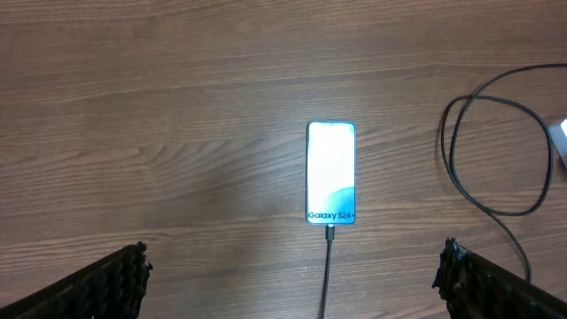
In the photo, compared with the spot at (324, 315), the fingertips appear higher.
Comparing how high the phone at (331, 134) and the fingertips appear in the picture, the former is higher.
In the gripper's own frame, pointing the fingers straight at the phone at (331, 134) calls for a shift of 7.4 centimetres to the right and 9.0 centimetres down.
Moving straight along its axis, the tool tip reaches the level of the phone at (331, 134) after 35.1 centimetres.
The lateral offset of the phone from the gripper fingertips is 7.4 centimetres to the right.
